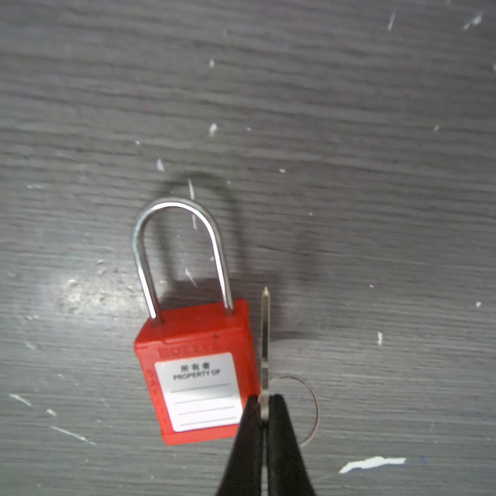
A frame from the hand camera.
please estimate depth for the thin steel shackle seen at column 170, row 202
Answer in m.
0.09 m, roughly.

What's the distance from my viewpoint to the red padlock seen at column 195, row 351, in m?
0.10 m, roughly.

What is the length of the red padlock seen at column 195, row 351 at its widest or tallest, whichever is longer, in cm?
It measures roughly 9 cm.

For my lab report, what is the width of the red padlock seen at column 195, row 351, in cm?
My estimate is 4 cm.

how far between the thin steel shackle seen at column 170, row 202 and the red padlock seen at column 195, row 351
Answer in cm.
Roughly 5 cm.

